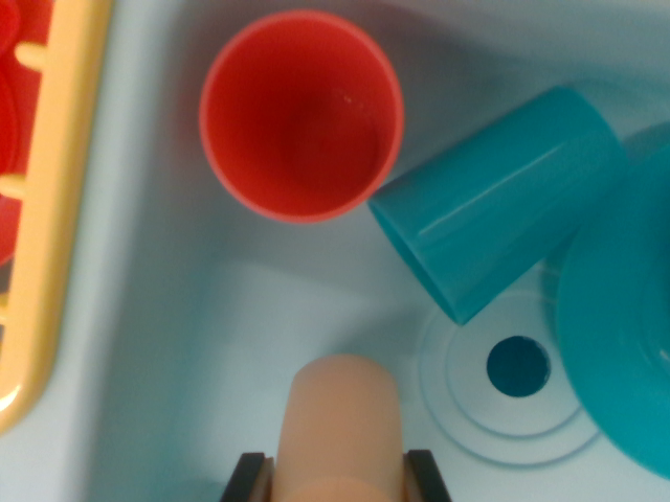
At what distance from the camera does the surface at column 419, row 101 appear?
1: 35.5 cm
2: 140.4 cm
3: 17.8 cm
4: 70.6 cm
3
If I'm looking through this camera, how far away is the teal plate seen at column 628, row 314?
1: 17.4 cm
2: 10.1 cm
1
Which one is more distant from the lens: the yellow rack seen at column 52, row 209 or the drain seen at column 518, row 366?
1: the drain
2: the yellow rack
1
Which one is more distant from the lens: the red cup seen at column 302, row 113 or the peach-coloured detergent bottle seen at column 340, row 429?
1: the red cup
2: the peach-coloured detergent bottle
1
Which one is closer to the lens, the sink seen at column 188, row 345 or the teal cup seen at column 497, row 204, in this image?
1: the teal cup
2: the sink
1
